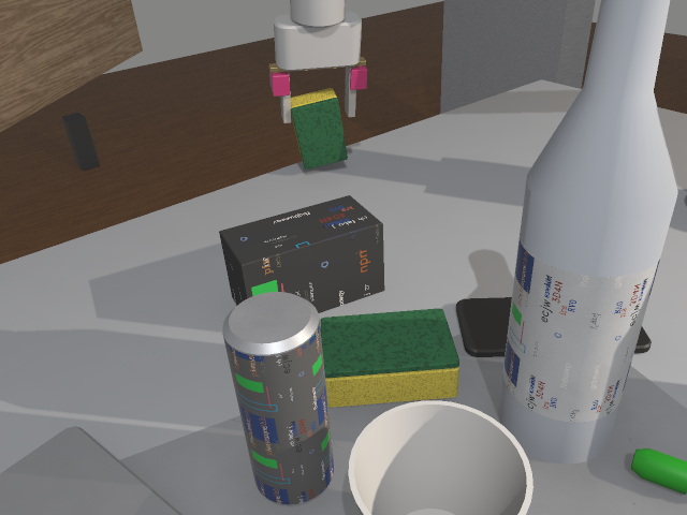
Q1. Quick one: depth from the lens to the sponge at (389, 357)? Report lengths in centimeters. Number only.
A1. 43.0

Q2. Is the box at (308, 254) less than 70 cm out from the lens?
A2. yep

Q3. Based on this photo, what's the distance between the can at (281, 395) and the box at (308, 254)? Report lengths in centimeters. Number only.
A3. 19.9

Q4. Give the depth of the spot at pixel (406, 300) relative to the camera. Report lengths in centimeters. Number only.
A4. 54.8

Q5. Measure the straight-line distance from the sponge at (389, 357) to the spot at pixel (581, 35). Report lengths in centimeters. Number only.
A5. 186.6

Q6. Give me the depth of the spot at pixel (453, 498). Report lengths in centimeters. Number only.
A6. 35.5

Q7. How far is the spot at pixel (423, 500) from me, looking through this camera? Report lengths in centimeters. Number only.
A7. 36.0

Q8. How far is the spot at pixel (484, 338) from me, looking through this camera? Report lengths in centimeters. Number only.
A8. 48.5

